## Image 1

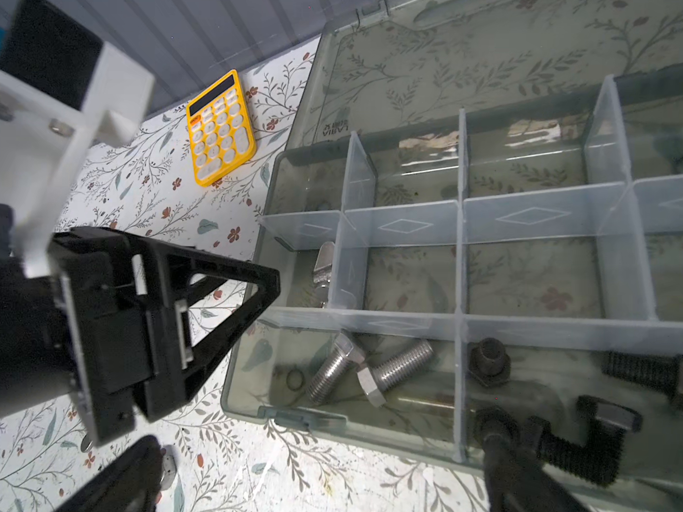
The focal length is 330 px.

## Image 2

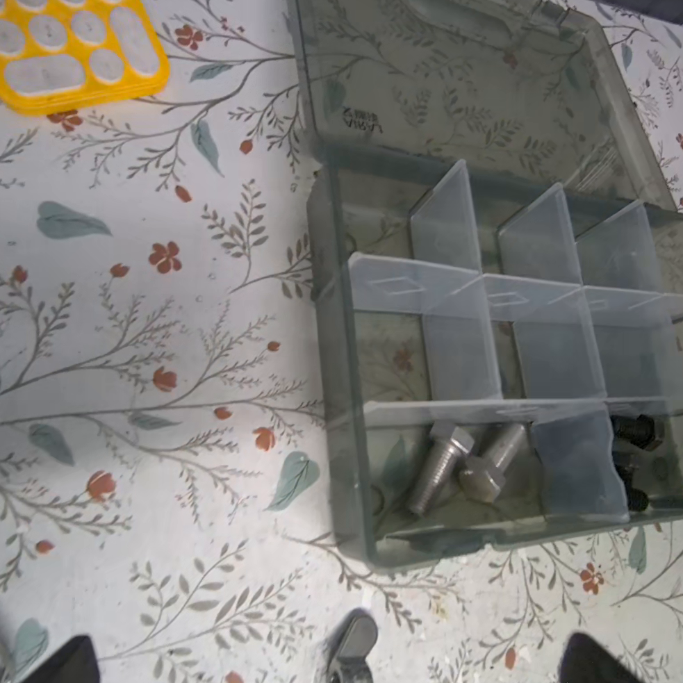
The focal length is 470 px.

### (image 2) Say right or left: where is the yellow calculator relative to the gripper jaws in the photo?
left

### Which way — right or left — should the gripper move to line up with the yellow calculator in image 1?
left

